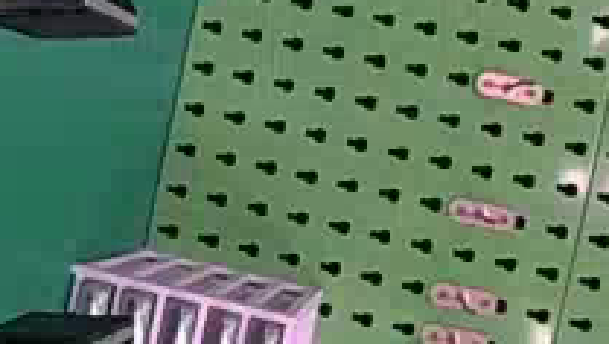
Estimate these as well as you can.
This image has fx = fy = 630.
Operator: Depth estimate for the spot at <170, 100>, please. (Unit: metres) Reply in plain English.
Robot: The estimated depth of the spot at <170, 100> from the camera is 0.767 metres.
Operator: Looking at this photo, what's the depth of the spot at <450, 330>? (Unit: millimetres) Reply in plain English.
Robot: The camera is separated from the spot at <450, 330> by 716 millimetres.
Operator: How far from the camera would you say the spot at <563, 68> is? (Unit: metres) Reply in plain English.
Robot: The depth of the spot at <563, 68> is 0.688 metres.
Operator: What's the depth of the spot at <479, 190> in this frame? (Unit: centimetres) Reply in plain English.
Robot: The camera sees the spot at <479, 190> at a depth of 70.9 centimetres.
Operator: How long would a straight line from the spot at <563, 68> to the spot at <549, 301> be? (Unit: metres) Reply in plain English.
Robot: The straight-line distance between the spot at <563, 68> and the spot at <549, 301> is 0.270 metres.
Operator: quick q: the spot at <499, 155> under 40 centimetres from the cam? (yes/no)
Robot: no
